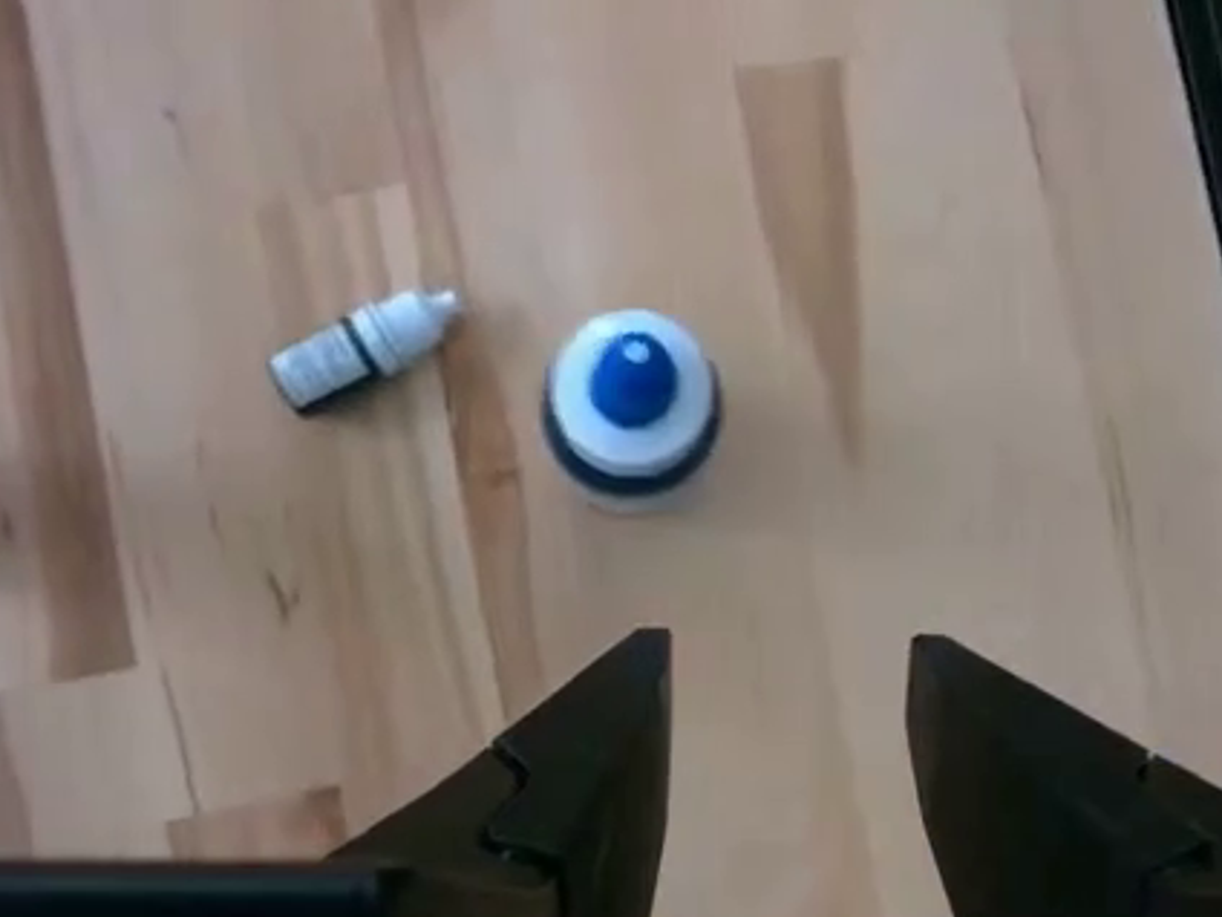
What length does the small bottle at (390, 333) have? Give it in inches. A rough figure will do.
Around 2 inches
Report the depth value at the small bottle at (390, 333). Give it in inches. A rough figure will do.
Around 9 inches
